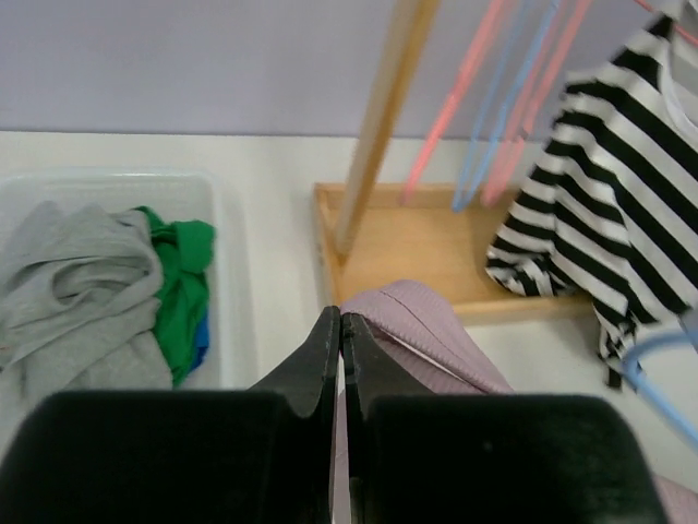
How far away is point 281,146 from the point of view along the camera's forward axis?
759mm

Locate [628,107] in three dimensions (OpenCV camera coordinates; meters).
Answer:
(0.321, -0.183, 0.485)

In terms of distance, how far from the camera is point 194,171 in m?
0.555

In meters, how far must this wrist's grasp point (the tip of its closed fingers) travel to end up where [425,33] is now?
0.266

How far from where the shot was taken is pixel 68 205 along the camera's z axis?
0.534 meters

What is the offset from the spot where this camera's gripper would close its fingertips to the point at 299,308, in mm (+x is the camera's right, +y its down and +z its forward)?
(-70, 40, 446)

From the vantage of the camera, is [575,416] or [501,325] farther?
[501,325]

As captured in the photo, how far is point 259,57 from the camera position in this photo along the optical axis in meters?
0.631

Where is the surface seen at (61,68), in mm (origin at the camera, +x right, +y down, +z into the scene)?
(-405, -277, 589)

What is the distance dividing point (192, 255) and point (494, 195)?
510 mm

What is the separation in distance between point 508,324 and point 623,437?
2.151ft

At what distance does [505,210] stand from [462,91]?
224 millimetres

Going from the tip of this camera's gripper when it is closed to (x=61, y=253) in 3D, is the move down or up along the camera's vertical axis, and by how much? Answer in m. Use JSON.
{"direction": "up", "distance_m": 0.031}

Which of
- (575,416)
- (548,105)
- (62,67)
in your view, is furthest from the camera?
(548,105)

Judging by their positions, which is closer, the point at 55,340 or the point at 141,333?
the point at 55,340

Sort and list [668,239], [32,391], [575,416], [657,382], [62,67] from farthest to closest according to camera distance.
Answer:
[657,382] > [62,67] > [668,239] > [32,391] > [575,416]

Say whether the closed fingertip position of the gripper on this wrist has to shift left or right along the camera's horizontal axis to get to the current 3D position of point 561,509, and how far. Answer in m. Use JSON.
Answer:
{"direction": "right", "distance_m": 0.016}

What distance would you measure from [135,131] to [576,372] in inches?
31.21

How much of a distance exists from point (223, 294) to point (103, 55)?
15.70 inches

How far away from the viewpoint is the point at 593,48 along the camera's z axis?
728 mm

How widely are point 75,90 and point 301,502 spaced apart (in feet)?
2.468

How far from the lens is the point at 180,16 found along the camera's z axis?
0.561 m

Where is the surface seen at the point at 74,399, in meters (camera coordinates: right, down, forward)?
(-0.022, 0.011, 0.034)

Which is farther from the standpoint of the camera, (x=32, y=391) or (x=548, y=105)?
(x=548, y=105)

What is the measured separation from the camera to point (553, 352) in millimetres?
635

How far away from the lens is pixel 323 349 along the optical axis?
10.3 cm

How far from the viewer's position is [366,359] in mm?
97
